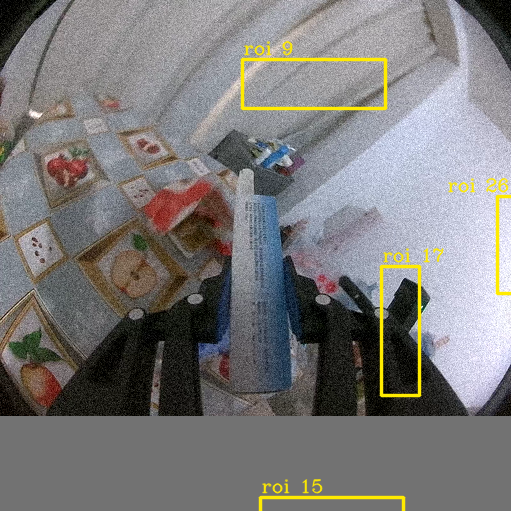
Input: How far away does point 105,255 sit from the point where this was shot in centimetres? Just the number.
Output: 21.1
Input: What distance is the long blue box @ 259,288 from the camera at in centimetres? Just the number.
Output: 9.7
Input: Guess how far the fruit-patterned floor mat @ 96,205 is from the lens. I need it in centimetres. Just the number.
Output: 23.3
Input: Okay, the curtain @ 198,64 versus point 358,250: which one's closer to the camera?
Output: curtain @ 198,64
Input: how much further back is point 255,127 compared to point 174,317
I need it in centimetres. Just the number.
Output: 121.6
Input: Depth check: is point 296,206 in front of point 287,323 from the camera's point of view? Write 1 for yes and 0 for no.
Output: 0
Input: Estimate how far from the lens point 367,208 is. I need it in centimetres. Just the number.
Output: 161.4
